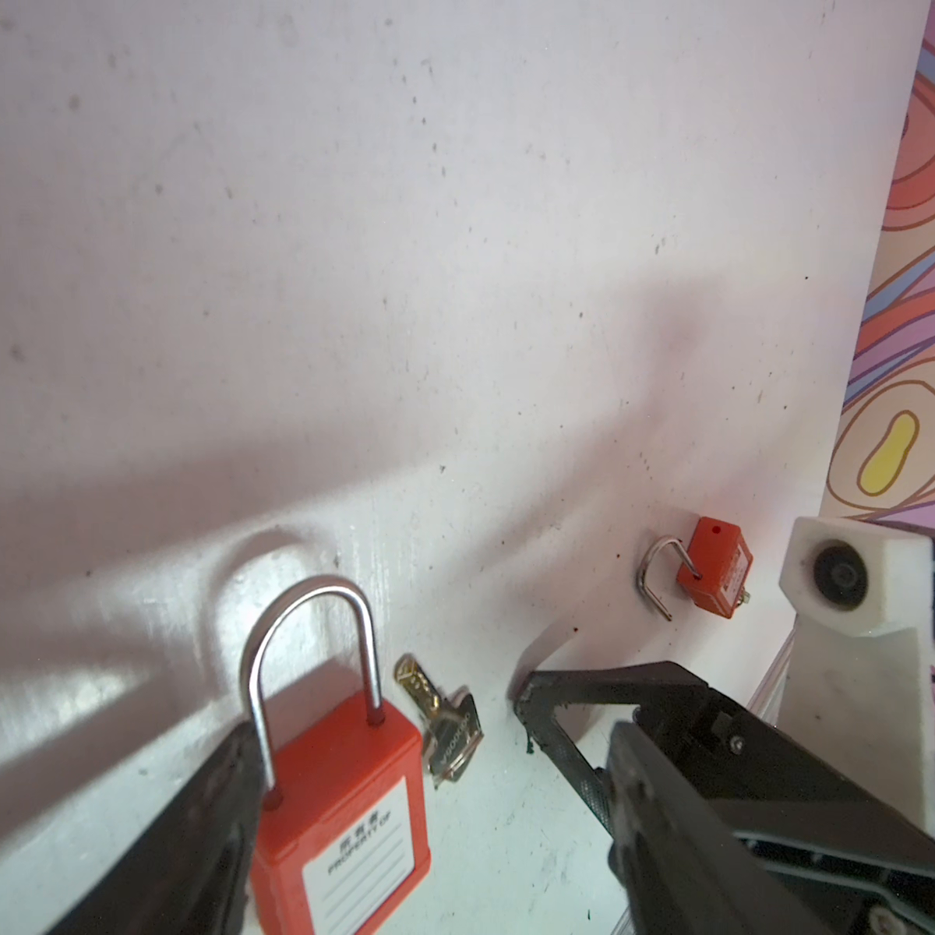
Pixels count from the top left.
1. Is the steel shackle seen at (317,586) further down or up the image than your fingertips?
up
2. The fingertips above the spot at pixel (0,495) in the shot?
no
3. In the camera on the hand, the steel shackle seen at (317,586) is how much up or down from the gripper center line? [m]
up: 0.015
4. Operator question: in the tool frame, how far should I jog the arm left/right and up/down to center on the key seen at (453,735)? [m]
right: 0.007; down: 0.055
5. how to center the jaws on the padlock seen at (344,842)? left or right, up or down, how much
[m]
left: 0.018; down: 0.029
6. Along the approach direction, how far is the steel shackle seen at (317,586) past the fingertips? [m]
0.027
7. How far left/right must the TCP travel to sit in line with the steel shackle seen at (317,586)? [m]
left: 0.024
